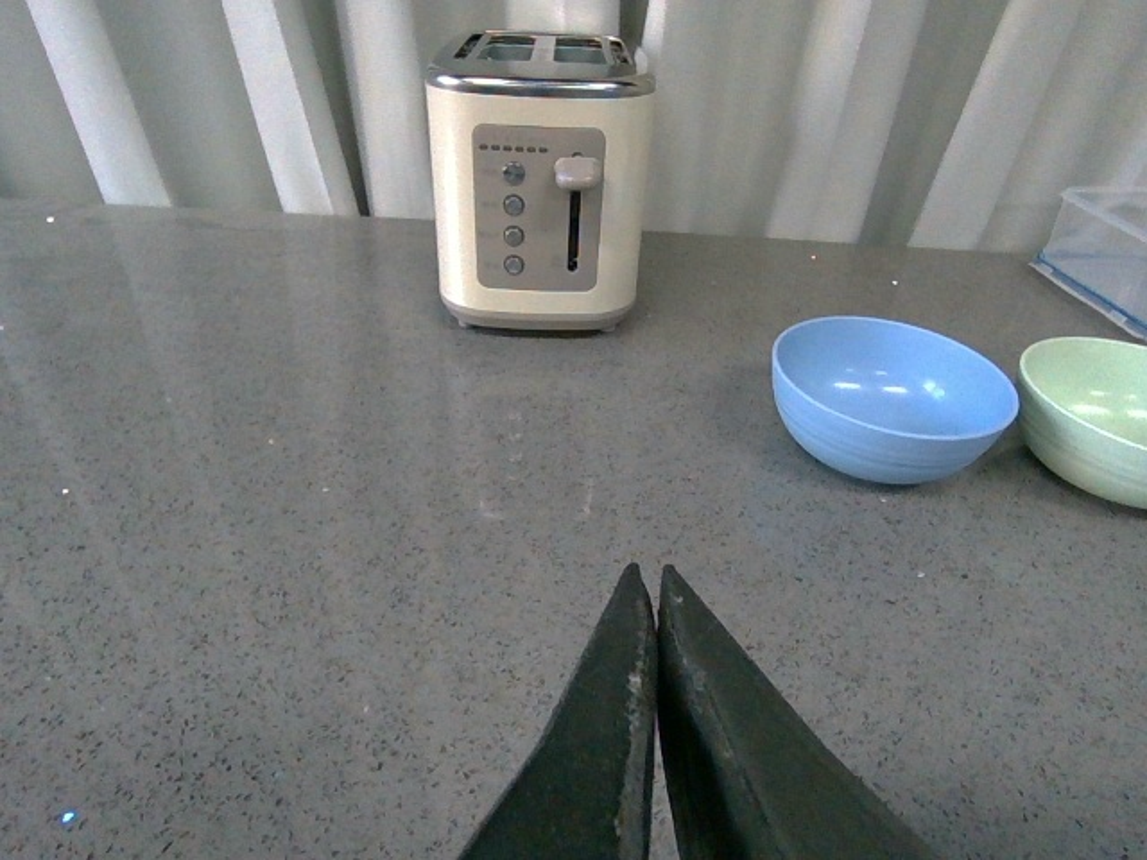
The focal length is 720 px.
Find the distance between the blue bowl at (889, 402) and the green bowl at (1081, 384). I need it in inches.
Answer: 5.1 inches
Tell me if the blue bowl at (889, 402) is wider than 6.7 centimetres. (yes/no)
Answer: Yes
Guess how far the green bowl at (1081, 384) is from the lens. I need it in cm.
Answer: 46.7 centimetres
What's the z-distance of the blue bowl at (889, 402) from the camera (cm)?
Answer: 46.2 centimetres
